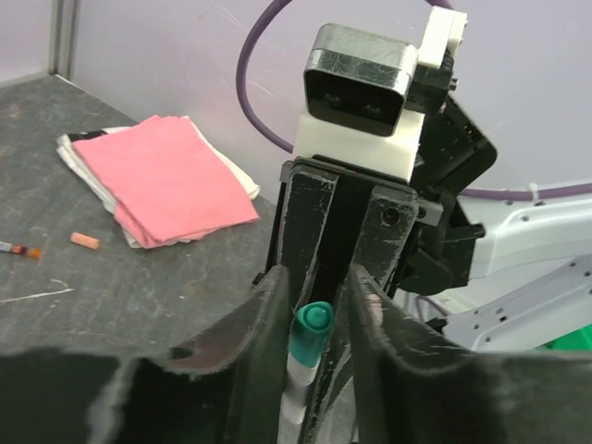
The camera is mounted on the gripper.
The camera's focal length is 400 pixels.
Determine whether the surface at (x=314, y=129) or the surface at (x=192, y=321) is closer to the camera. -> surface at (x=314, y=129)
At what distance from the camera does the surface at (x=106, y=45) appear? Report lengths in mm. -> 736
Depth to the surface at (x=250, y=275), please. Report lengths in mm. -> 595
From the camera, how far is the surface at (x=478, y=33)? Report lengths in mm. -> 540
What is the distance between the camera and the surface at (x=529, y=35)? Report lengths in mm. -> 521
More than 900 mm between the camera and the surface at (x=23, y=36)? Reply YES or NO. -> NO
